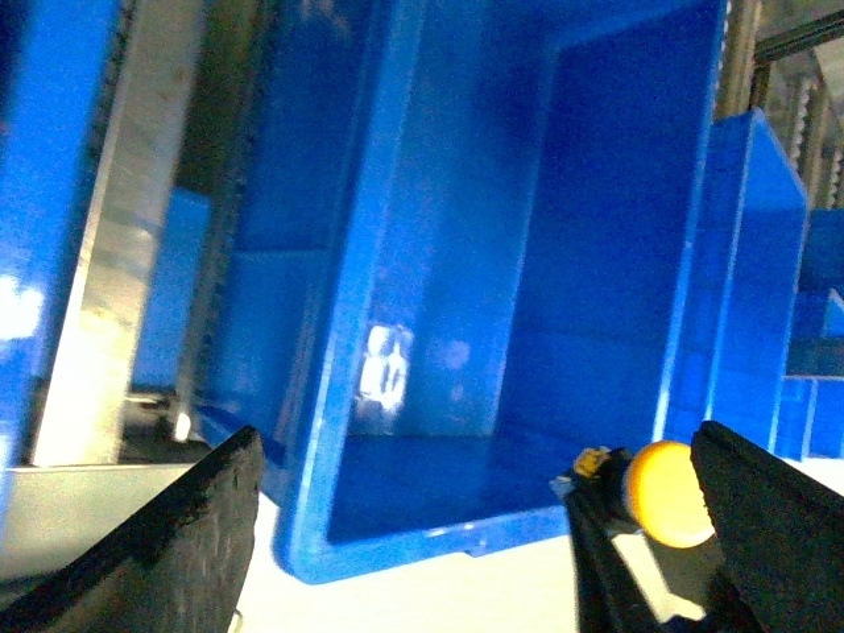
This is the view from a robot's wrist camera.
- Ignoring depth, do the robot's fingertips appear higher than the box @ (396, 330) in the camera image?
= no
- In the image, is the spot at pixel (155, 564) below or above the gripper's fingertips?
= below
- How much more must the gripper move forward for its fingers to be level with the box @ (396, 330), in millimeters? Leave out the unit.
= 322
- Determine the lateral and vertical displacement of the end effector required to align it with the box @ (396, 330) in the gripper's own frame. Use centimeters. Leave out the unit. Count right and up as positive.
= [-3.1, -16.8]
